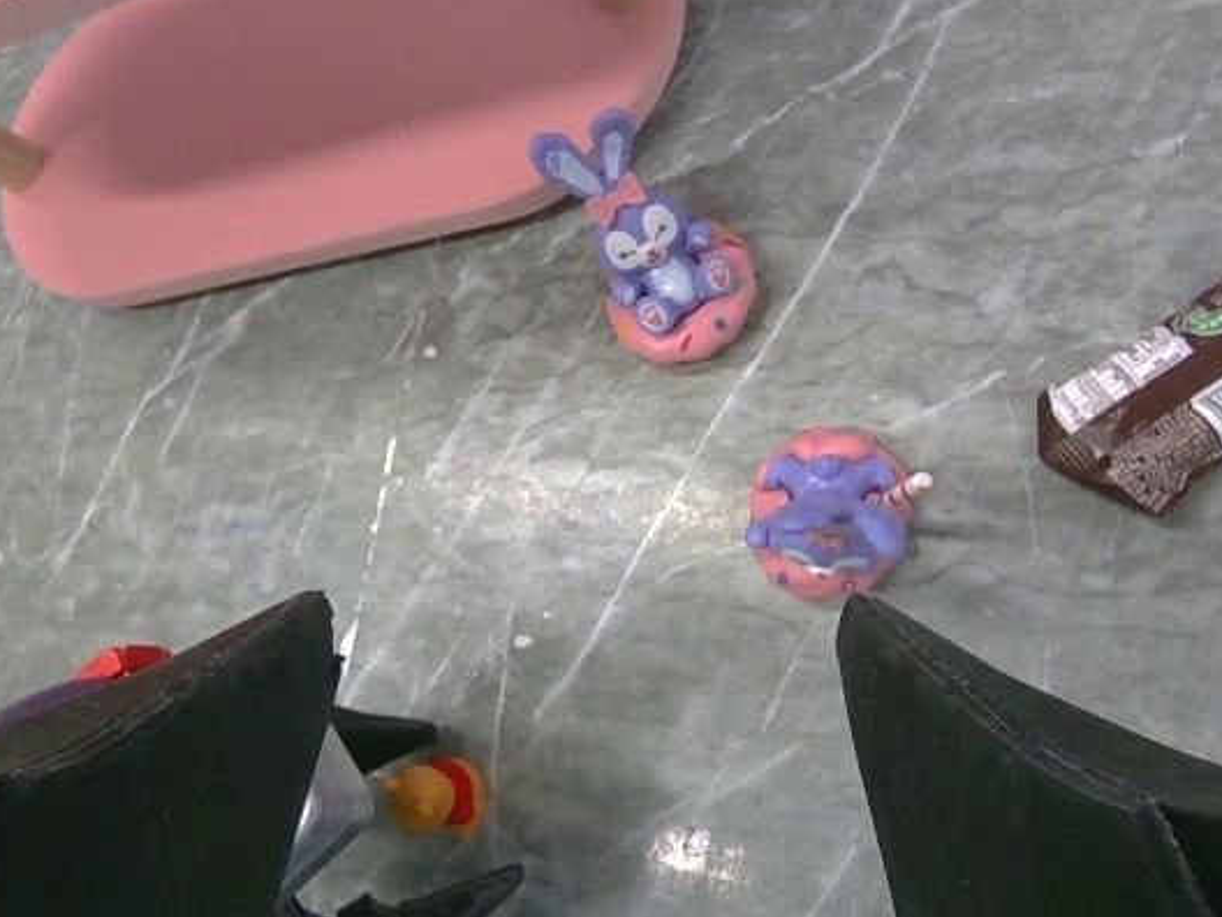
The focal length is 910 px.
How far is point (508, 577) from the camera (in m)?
0.390
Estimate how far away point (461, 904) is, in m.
0.310
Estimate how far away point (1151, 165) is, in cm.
32.9
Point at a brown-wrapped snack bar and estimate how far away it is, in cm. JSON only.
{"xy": [1151, 417], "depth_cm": 29.4}
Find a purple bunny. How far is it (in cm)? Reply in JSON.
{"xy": [653, 244], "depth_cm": 34.7}
